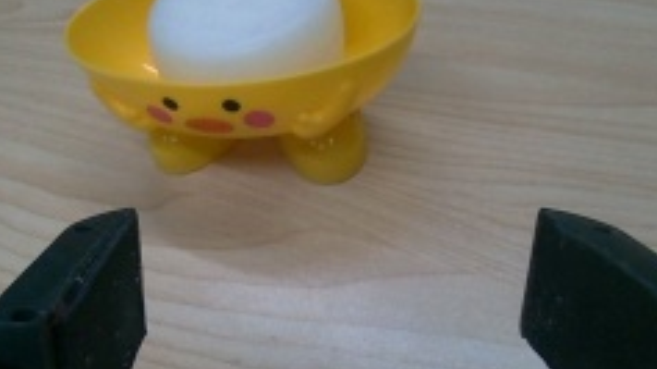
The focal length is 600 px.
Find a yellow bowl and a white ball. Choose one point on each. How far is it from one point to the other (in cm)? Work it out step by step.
Yellow bowl: pixel (295, 109), depth ≈ 18.7 cm
White ball: pixel (248, 12), depth ≈ 18.9 cm
Offset in the image plane ≈ 3.4 cm
Depth offset = 18.9 - 18.7 = 0.2 cm
Total distance = √(offset in the image plane² + depth offset²) = √(3.4² + 0.2²) = 3.4 cm
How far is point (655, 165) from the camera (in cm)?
20.1
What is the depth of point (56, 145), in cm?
27.0
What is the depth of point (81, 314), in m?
0.075
